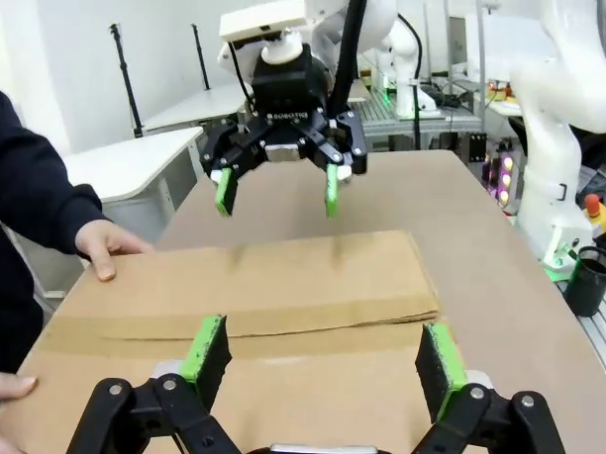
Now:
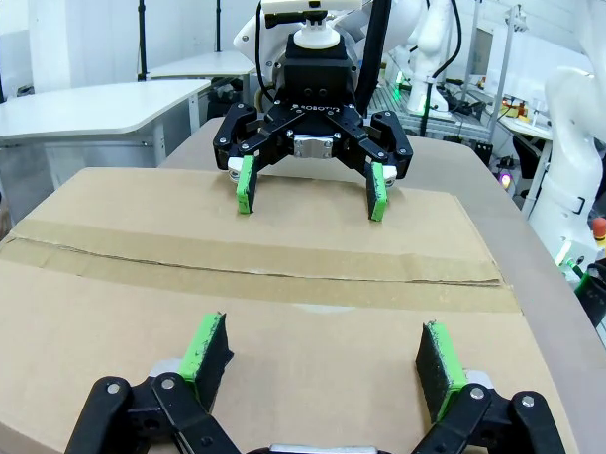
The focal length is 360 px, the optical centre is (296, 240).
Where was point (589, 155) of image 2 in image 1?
[564, 140]
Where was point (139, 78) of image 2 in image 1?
[135, 134]
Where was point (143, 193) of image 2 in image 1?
[147, 280]
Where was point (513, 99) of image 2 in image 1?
[498, 82]
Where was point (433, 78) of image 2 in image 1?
[415, 79]
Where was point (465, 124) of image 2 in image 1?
[455, 117]
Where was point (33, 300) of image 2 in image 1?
[79, 383]
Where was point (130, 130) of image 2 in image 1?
[137, 192]
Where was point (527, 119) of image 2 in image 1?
[515, 99]
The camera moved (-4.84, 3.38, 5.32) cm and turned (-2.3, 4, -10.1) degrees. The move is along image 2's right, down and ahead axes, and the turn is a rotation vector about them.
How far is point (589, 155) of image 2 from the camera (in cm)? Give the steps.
In image 1: (564, 140)
Lens distortion: too large to triangulate
Estimated depth ≈ 46.3 cm
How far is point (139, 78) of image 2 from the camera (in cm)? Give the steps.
In image 1: (135, 134)
Lens distortion: too large to triangulate
Estimated depth ≈ 150.6 cm
